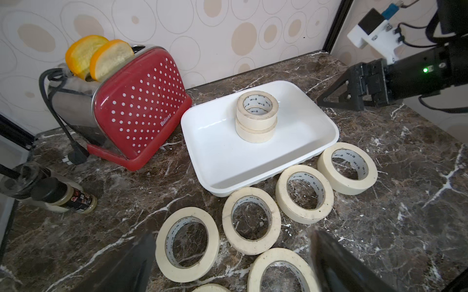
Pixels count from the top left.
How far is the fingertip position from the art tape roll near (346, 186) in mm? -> 360 millimetres
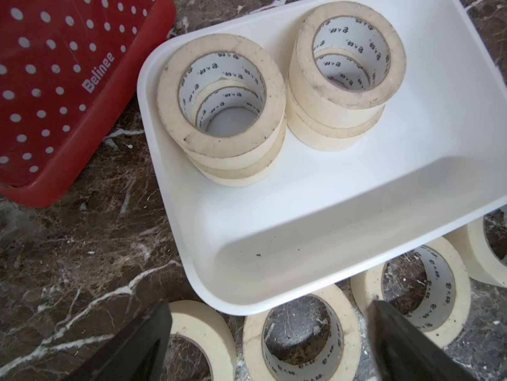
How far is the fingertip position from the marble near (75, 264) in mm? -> 259 millimetres
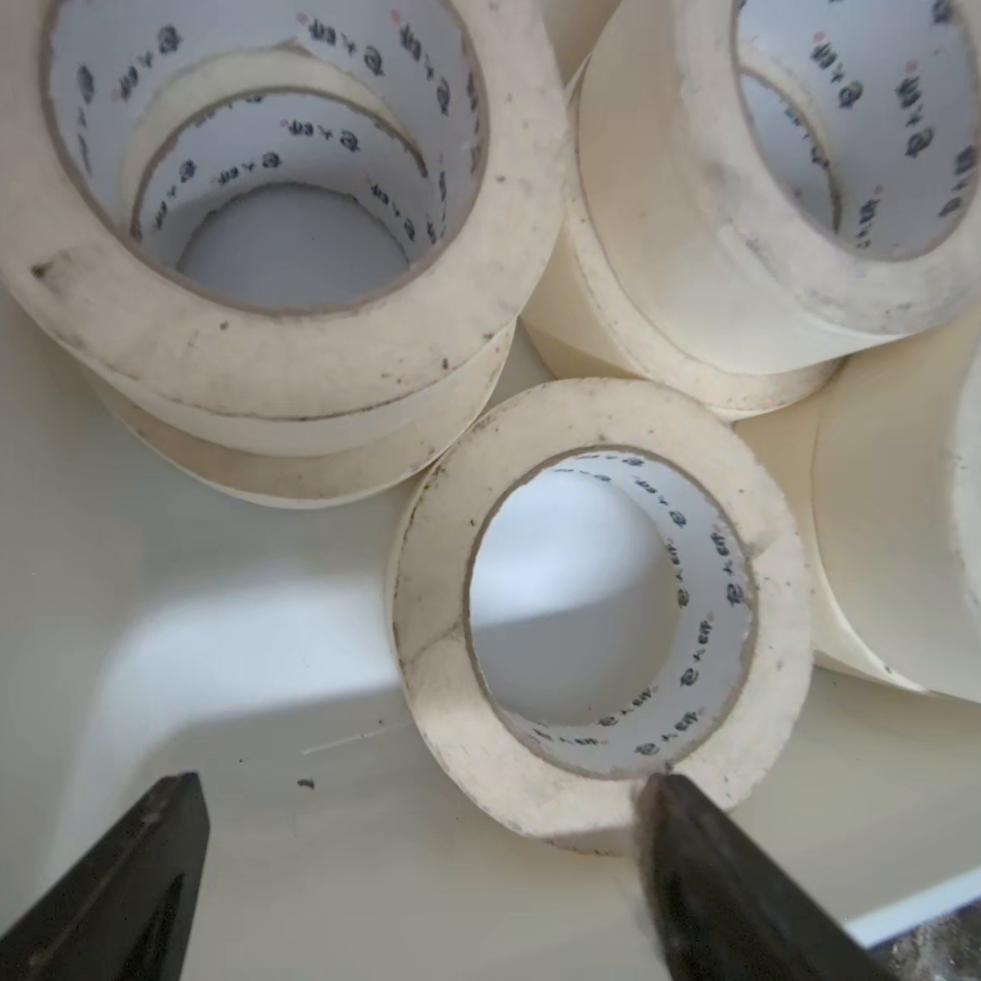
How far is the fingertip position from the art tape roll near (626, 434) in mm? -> 102 millimetres
